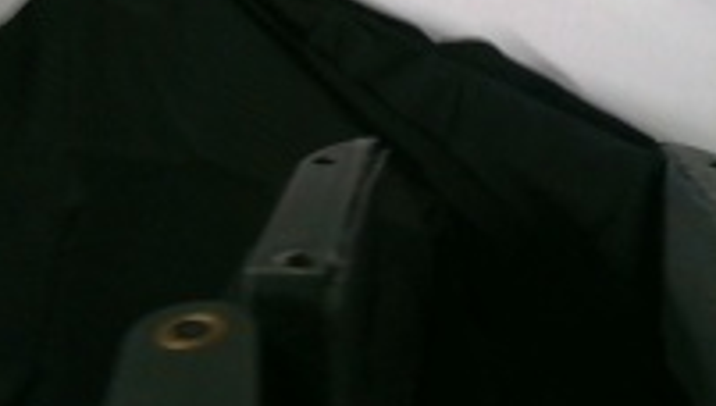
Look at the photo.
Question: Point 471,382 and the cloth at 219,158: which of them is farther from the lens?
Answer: The cloth at 219,158

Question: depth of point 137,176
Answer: Around 18.3 cm

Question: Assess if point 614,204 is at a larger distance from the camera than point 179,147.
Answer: No

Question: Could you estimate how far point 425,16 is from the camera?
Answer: Around 16.0 cm

